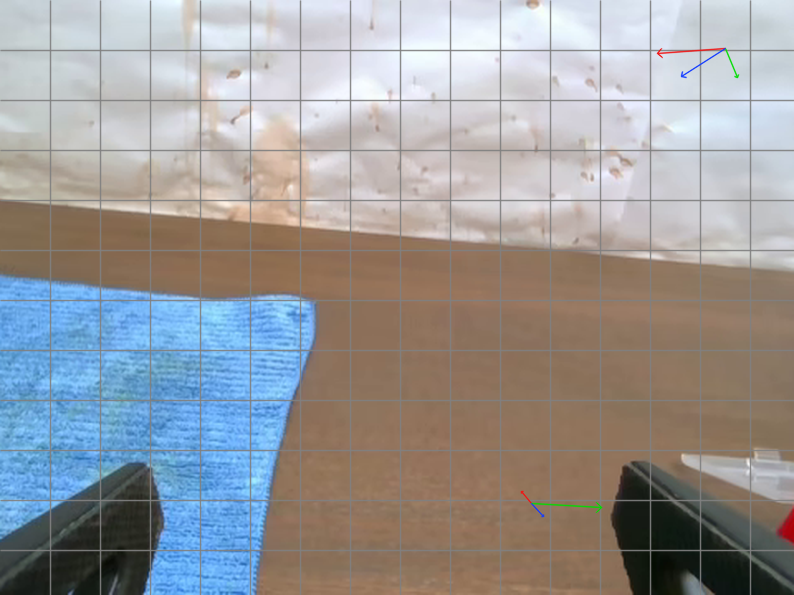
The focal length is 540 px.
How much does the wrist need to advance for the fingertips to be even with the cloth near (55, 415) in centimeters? 18.2
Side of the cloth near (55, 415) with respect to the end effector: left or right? left
